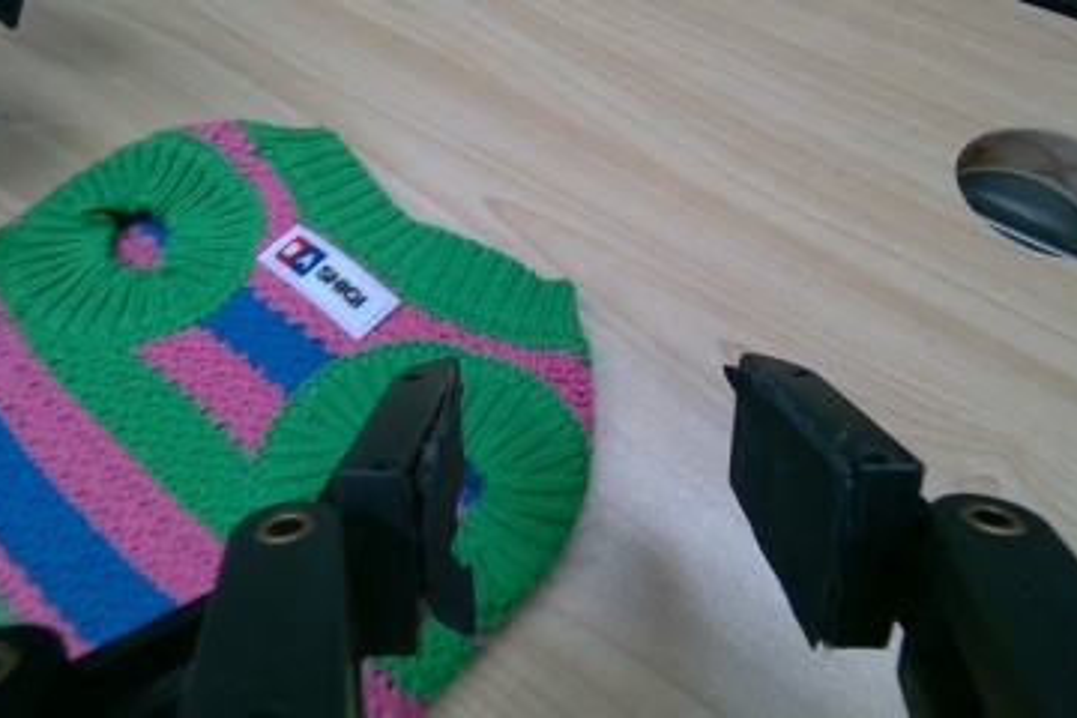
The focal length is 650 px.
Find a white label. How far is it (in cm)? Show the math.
Pixel: (312, 264)
Edges: (313, 300), (346, 258)
Apparent span = sqrt((346 - 313)**2 + (300 - 258)**2) = 53 px
Actual span ~ 1.4 cm
Distance from the camera = focal length * actual span / apparent span = 650 * 1.4 / 53 = 17.2 cm
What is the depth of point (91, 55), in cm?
22.2
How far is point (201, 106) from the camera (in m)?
0.207
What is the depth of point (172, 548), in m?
0.128
